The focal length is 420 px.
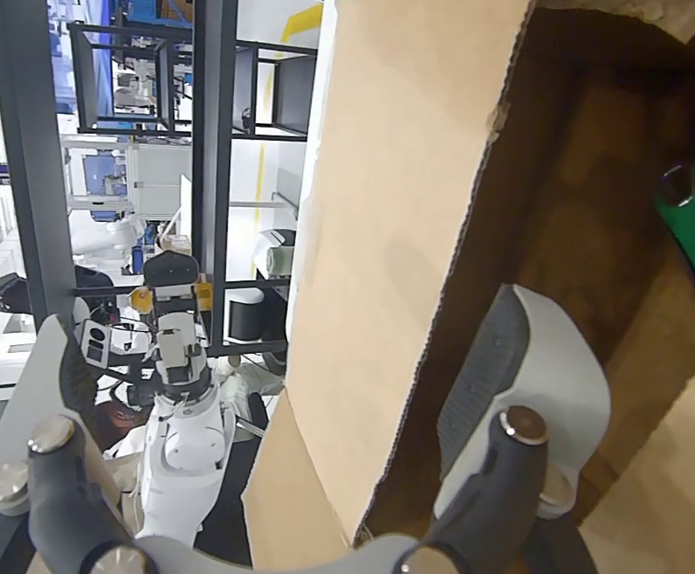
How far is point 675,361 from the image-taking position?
21.8cm

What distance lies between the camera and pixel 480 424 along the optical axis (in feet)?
0.263

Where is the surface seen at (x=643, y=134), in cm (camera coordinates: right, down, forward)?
(15.0, -7.6, 22.2)

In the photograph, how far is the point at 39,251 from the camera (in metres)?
0.658

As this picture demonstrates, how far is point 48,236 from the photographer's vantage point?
713 mm

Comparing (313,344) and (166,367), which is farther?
(166,367)

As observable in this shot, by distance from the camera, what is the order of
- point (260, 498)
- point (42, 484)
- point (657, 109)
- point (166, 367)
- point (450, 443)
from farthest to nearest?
point (166, 367)
point (260, 498)
point (657, 109)
point (450, 443)
point (42, 484)

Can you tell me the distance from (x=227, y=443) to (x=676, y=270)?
1.603 feet

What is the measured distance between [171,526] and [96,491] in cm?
59.1

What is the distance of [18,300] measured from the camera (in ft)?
4.774

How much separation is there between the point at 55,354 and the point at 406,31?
0.145m

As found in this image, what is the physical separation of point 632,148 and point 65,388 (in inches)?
10.59

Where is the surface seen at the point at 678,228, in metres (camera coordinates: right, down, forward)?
(0.139, -0.024, 0.186)

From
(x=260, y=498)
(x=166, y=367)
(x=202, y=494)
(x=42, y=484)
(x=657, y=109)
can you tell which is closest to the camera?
(x=42, y=484)

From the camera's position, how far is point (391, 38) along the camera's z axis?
15.1 centimetres

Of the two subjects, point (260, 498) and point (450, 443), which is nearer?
point (450, 443)

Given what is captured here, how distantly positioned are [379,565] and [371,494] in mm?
137

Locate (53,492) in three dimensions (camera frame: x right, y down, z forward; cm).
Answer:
(-4.8, 3.4, 6.3)

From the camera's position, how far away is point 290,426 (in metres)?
0.276

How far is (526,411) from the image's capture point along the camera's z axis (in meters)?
0.074

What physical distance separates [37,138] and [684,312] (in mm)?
856

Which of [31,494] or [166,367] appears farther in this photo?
[166,367]

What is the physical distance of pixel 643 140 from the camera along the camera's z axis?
0.730 feet
